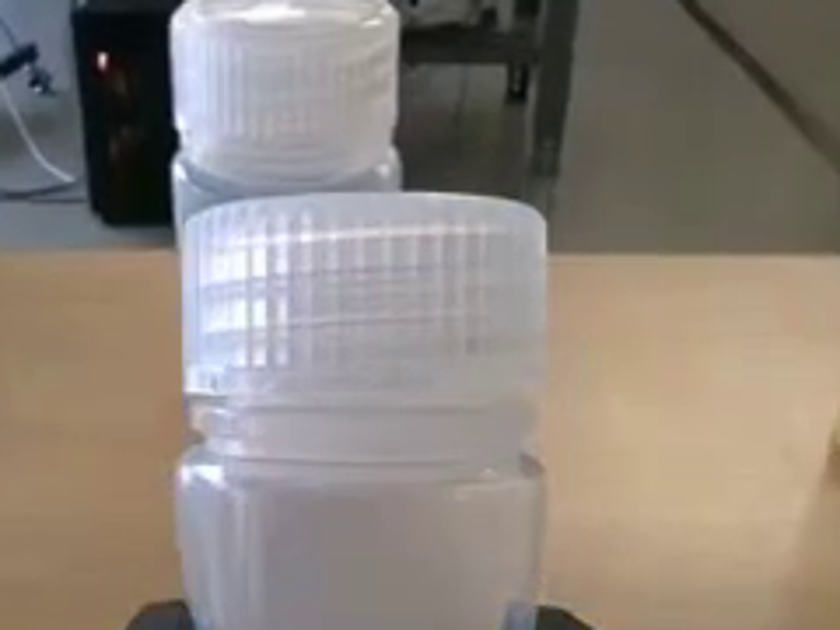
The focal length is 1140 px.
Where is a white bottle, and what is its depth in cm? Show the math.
Position in the image: (285, 89)
Opposite edges: (173, 101), (397, 95)
Apparent size = sqrt((397 - 173)^2 + (101 - 95)^2) = 224 px
Actual size: about 3.1 cm
Distance = focal length * actual size / apparent size = 1140 * 3.1 / 224 = 15.8 cm
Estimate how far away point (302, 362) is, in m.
0.090
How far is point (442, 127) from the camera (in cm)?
300.2
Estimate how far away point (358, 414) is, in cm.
9.0
